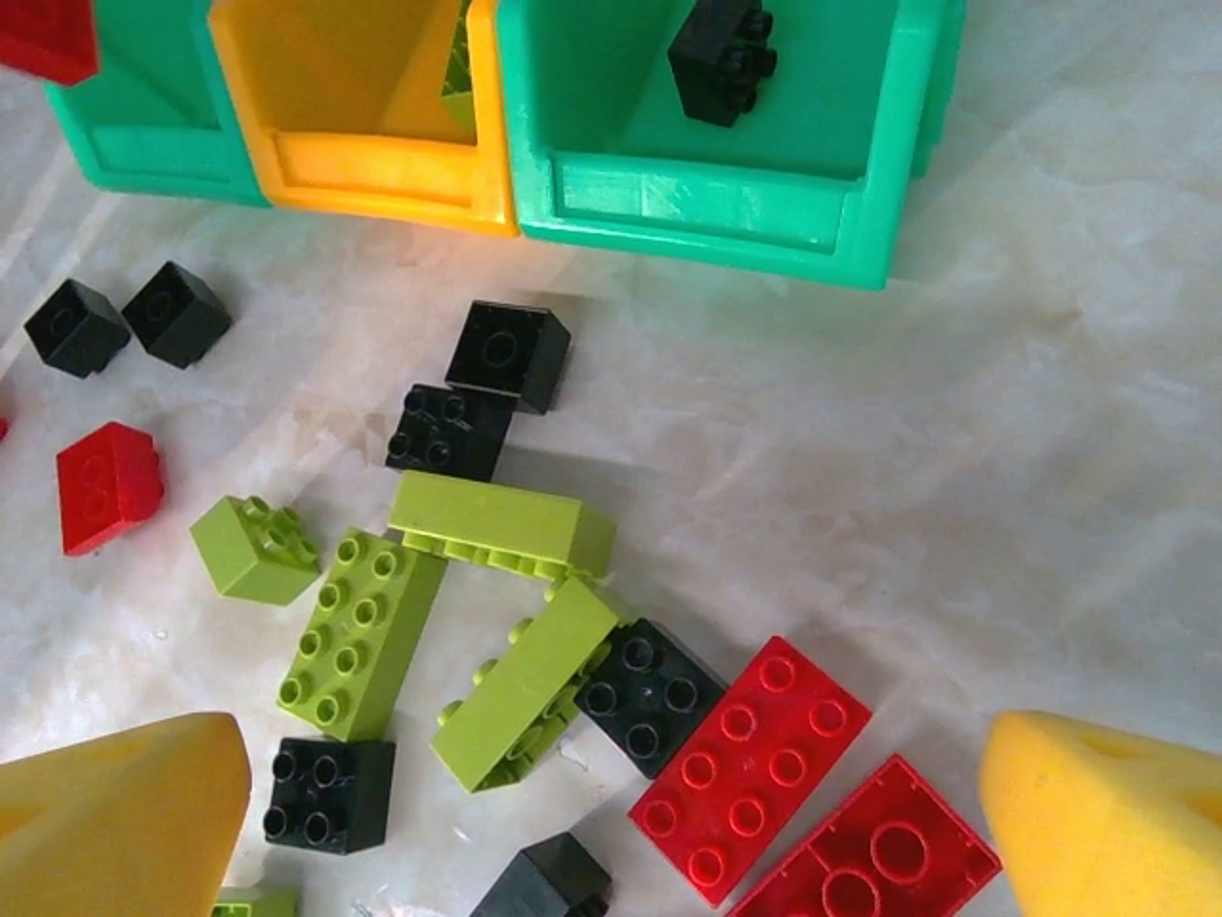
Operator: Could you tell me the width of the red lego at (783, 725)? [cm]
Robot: 3.1 cm wide.
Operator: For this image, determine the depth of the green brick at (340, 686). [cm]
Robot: The green brick at (340, 686) sits about 24.0 cm away.
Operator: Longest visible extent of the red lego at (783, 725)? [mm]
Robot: Around 62 mm long.
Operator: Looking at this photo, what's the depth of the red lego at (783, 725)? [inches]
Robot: It's about 7.6 in away.
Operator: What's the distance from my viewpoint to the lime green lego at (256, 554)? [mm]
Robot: It's roughly 252 mm from the lens.
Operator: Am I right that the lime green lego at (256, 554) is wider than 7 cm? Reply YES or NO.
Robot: NO
